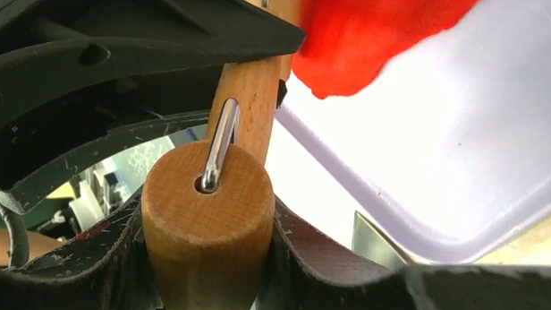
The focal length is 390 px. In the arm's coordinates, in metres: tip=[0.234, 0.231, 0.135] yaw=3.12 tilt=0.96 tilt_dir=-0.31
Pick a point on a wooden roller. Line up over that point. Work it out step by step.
Wooden roller: at (206, 193)
Where the gripper would land: (395, 90)
Gap right in the image: about 0.035 m (measured in the arm's xy plane; from this camera angle, the point appears left of the landing spot)
Gap up in the image: about 0.039 m (measured in the arm's xy plane; from this camera angle, the point appears below the landing spot)
Image right, in the arm's axes = (cos(yaw), sin(yaw)) = (cos(3.12), sin(3.12)) = (-1.000, 0.022)
Image up, in the arm's axes = (-sin(yaw), cos(yaw)) = (-0.022, -1.000)
Move = gap right * image right + gap up * image up = 0.035 * (-1.000, 0.022) + 0.039 * (-0.022, -1.000) = (-0.036, -0.038) m
Goal = tip + move = (0.234, 0.231) + (-0.036, -0.038) = (0.198, 0.193) m
Distance to move = sqrt((-0.036)^2 + (-0.038)^2) = 0.052 m
Lined up before the move (within 0.02 m)? 0.052 >= 0.02, so no
